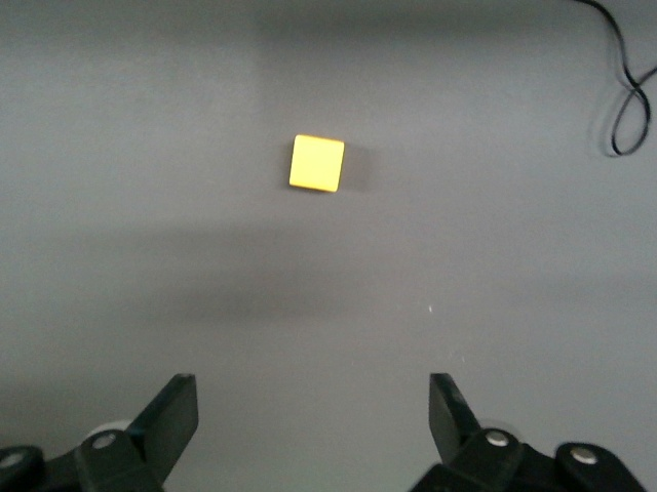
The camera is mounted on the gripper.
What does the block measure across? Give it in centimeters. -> 5.2 cm.
